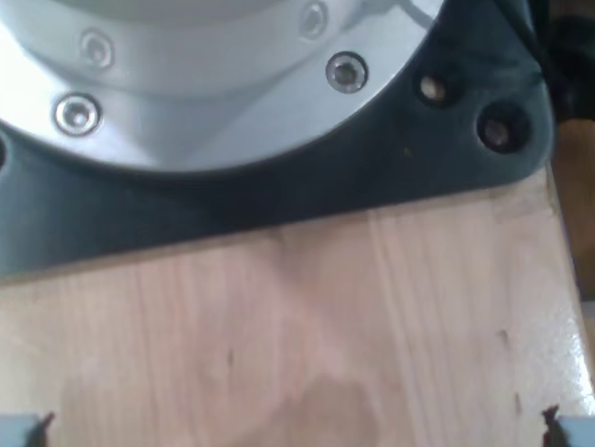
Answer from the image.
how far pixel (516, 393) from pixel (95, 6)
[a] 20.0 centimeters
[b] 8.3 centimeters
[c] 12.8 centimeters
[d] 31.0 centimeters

[c]

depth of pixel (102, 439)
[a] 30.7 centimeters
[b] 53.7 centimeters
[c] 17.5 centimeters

[c]

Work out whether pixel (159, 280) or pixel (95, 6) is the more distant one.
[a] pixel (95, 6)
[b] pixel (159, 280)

[b]

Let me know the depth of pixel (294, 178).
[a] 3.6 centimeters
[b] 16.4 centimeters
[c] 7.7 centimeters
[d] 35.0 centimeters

[b]

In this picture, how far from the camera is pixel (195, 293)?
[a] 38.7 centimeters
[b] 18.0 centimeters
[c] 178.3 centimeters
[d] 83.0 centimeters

[b]

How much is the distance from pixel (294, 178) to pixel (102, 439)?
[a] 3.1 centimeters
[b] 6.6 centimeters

[b]

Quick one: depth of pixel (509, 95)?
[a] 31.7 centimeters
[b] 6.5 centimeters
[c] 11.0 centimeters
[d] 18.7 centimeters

[d]

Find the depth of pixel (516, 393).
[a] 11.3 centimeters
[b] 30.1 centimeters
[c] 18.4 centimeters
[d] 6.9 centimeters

[c]

